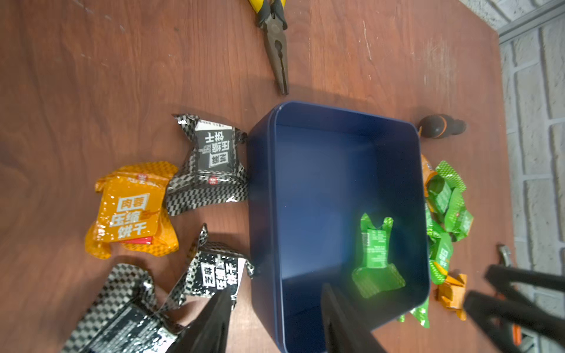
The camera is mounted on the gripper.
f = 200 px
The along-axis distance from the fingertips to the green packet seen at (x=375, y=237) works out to 12 cm.
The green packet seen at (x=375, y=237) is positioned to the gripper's right.
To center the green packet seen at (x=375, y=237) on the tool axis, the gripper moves 12 cm to the right and 8 cm down.
